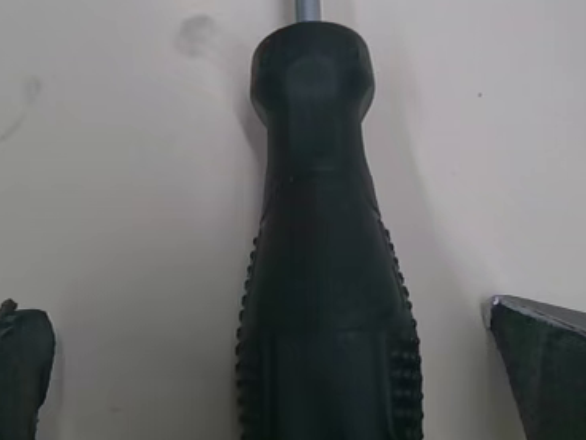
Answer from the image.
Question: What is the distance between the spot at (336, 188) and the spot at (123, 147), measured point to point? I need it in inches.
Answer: 1.6 inches

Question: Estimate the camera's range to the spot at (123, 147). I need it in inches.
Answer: 4.2 inches

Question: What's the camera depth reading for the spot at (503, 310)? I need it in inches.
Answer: 3.7 inches

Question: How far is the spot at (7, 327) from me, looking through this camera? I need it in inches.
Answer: 3.1 inches

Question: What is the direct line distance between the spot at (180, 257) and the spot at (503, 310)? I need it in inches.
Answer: 2.0 inches

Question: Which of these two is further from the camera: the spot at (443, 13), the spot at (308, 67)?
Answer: the spot at (443, 13)

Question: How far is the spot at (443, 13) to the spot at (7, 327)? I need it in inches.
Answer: 3.5 inches

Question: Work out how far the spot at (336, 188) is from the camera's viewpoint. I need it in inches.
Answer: 3.4 inches

